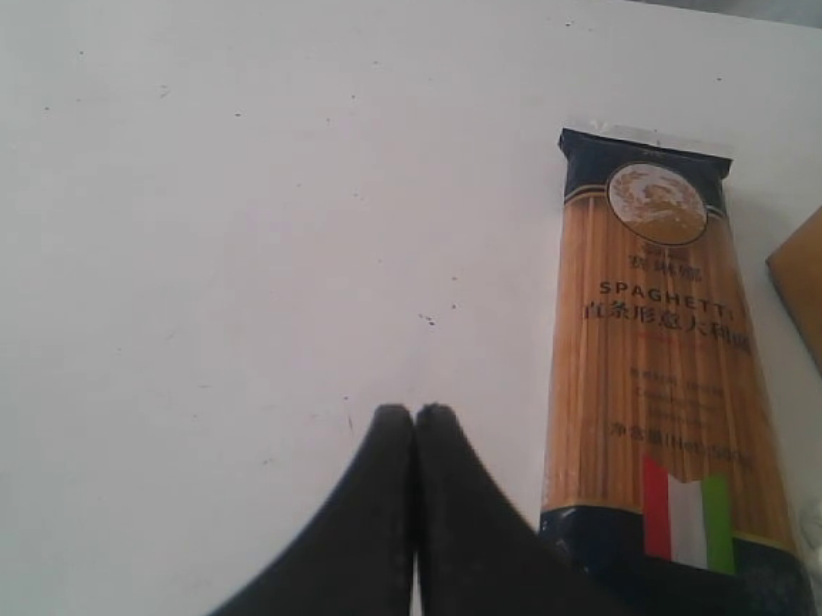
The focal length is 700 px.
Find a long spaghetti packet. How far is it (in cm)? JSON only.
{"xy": [664, 499], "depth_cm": 24.2}
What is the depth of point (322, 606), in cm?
6.4
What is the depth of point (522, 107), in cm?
49.6
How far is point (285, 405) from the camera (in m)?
0.29
